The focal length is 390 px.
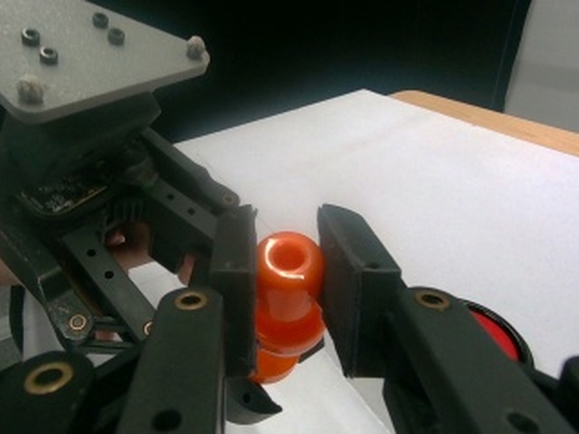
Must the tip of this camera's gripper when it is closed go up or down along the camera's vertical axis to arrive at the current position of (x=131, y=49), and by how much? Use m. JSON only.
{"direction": "up", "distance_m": 0.055}

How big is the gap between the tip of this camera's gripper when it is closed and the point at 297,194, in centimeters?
27.1

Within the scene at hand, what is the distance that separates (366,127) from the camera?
50.0cm

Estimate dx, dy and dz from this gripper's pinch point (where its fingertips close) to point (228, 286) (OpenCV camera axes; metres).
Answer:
(-0.009, 0.006, -0.044)

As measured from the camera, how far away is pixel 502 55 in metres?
1.385

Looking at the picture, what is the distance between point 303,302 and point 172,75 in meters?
0.076

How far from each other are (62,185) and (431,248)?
0.257 meters

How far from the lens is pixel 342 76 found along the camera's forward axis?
988 millimetres

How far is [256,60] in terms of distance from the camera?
2.587 ft

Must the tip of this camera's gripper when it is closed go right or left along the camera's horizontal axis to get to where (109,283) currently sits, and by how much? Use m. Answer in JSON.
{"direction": "left", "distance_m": 0.057}

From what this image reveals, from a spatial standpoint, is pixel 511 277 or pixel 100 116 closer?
pixel 100 116

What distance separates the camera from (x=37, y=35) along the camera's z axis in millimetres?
93

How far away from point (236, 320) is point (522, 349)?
200 mm

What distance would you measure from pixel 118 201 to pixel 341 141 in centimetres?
35.8

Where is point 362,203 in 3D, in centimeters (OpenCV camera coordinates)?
(6.5, -1.2, 36.2)

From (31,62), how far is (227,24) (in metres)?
0.739

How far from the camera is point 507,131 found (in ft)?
1.627

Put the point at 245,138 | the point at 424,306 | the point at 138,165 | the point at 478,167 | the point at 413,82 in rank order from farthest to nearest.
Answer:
the point at 413,82, the point at 245,138, the point at 478,167, the point at 138,165, the point at 424,306

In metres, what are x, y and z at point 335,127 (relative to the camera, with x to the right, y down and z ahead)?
(0.057, -0.114, 0.507)

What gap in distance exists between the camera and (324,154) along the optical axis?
0.447 m

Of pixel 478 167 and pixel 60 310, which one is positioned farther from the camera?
pixel 478 167

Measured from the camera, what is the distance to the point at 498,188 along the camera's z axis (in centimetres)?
36.7

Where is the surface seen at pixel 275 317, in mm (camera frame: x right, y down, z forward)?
(-3, 24, 93)

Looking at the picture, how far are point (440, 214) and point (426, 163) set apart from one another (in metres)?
0.091

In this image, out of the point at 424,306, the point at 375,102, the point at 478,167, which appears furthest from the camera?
the point at 375,102

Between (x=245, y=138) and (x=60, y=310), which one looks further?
(x=245, y=138)

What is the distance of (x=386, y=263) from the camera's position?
0.243 feet
